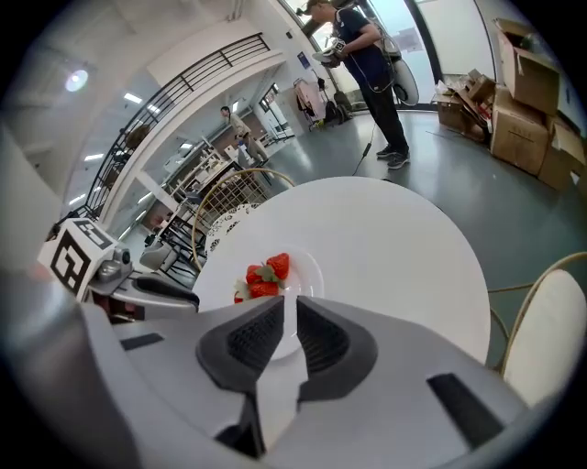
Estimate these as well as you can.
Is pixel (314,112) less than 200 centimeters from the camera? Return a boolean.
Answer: false
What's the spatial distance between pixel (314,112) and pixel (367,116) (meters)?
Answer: Just about 1.510 meters.
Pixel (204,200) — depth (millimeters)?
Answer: Approximately 601 millimeters.
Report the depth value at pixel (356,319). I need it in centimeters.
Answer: 6.7 centimeters, roughly.
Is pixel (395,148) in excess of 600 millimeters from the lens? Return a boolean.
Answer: true
